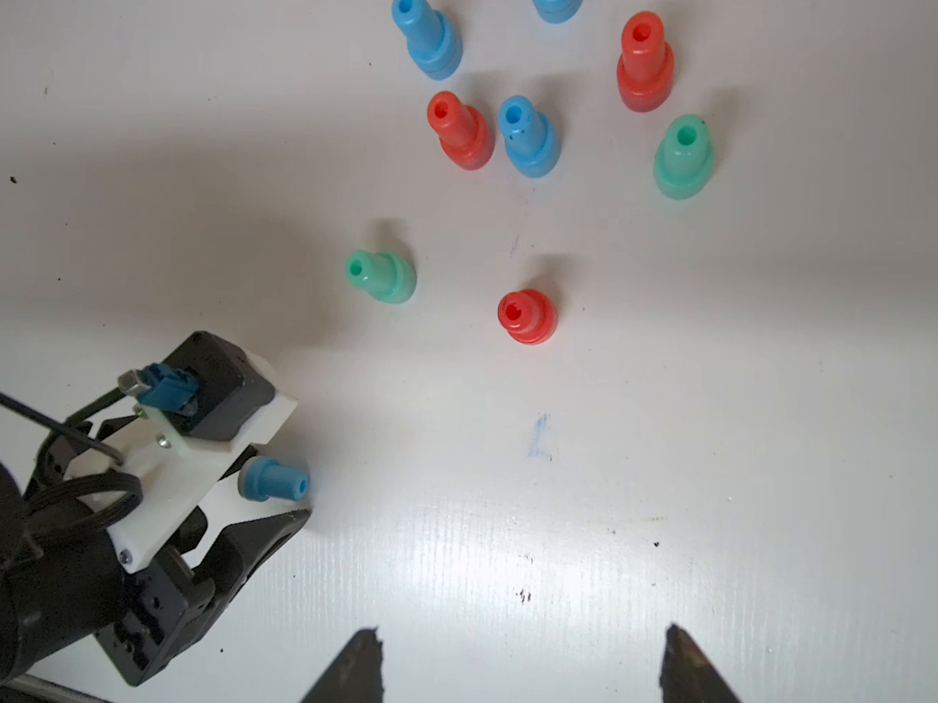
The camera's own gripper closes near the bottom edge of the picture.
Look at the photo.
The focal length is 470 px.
Compute the distance along the gripper's forward axis from the finger tips to the blue stamp. Round it. Write numbers in words. -> sixteen centimetres
What is the lateral distance, with direction, from the gripper tips to the blue stamp? Round it. Write numbers in words. -> fifteen centimetres left
